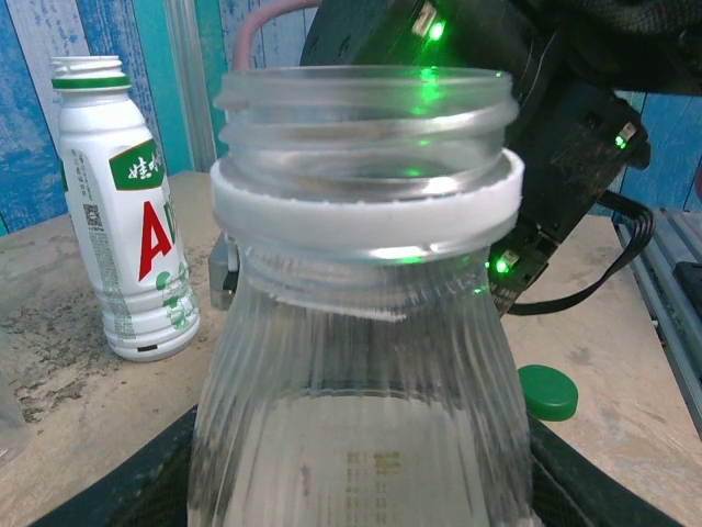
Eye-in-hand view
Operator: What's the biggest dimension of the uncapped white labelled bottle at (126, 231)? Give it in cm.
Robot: 19.7
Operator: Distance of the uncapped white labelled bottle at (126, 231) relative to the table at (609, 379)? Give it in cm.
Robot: 33.1
